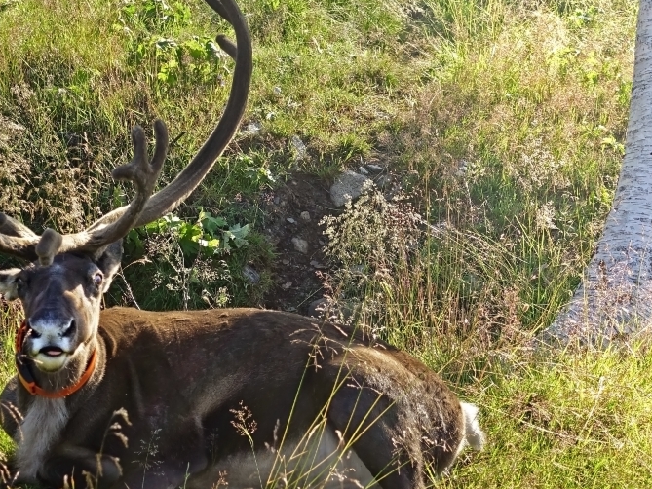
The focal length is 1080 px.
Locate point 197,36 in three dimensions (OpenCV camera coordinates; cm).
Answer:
(-102, -164, 859)

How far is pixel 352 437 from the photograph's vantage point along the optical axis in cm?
488

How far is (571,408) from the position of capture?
18.0ft

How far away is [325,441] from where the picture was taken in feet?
16.4

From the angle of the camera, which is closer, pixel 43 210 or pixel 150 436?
pixel 150 436

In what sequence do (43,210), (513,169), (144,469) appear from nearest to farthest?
1. (144,469)
2. (43,210)
3. (513,169)

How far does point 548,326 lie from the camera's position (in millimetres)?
6758

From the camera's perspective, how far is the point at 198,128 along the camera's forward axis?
25.8 ft

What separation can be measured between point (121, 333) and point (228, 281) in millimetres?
1937

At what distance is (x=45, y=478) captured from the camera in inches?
189

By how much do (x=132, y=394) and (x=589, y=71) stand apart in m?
5.95

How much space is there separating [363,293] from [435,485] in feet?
7.83

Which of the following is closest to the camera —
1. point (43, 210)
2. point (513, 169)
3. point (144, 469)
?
point (144, 469)

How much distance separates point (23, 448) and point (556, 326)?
324 centimetres

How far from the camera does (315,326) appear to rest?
17.7ft

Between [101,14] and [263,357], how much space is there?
4453 millimetres

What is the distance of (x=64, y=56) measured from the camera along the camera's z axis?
320 inches

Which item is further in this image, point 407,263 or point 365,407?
point 407,263

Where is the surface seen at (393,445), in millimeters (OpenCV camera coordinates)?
(303, 908, 4881)

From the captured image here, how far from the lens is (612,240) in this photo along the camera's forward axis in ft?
22.5

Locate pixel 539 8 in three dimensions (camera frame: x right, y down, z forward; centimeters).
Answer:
(208, -230, 1078)

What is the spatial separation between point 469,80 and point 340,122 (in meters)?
1.35

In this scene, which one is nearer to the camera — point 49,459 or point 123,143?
point 49,459
